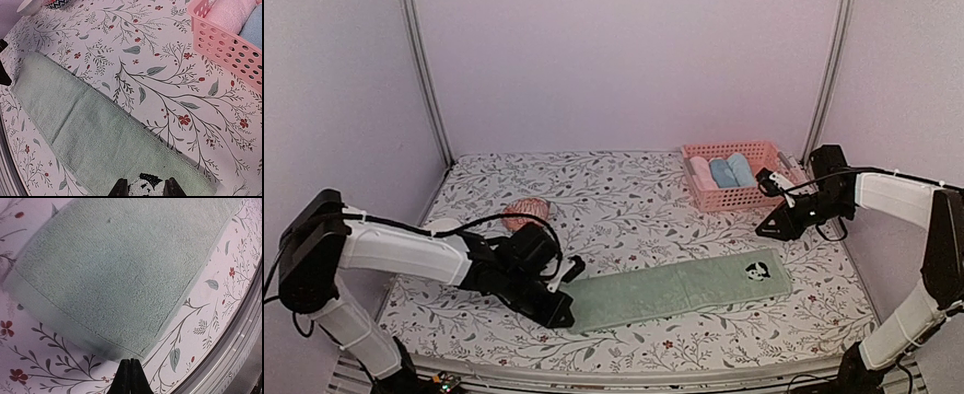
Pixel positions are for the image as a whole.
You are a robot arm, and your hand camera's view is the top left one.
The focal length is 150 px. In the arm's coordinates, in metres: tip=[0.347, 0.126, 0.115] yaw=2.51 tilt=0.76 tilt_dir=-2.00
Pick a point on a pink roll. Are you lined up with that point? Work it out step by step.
Pink roll: pixel (226, 12)
Where the gripper would land, going straight down: (160, 168)
Gap right in the picture ≈ 0.117 m
Gap up in the picture ≈ 0.202 m
Picture right, in the arm's axes = (cos(yaw), sin(yaw)) = (cos(2.51), sin(2.51)) = (-0.807, 0.590)
Picture up, in the arm's axes = (-sin(yaw), cos(yaw)) = (-0.590, -0.807)
Move = gap right × picture right + gap up × picture up = 0.117 × (-0.807, 0.590) + 0.202 × (-0.590, -0.807) = (-0.214, -0.094) m
Target = tip + move = (0.347, 0.126) + (-0.214, -0.094) = (0.133, 0.032) m
Length of the move = √((-0.214)² + (-0.094)²) = 0.234 m
Lined up (within 0.02 m)? 0.234 ≥ 0.02, so no
